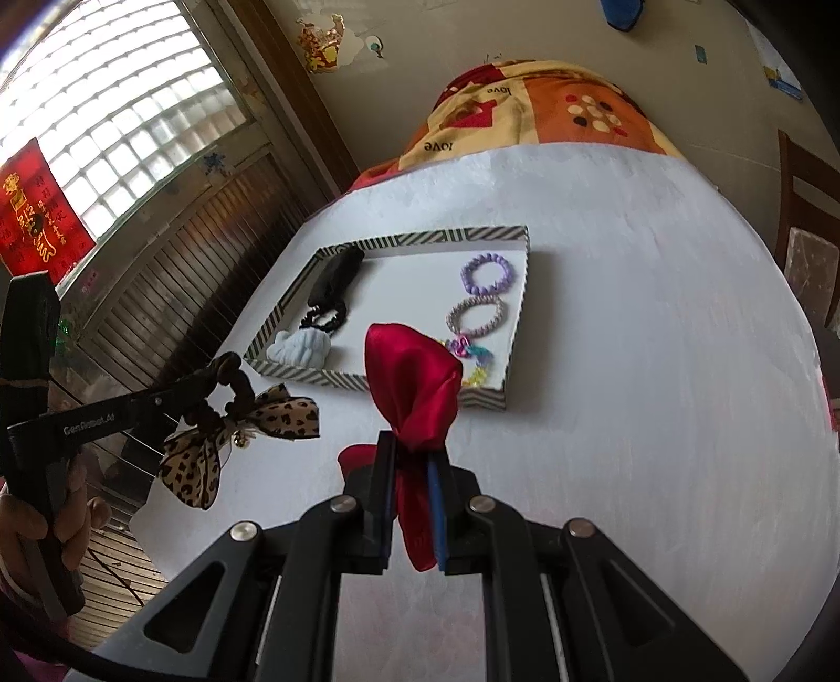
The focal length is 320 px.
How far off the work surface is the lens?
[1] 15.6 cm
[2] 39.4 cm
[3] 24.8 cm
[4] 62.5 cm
3
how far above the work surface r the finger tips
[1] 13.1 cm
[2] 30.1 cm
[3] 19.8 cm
1
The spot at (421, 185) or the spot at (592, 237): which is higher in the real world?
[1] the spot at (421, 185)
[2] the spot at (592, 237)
1
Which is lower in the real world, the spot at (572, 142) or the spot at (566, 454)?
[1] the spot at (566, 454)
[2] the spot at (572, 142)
1
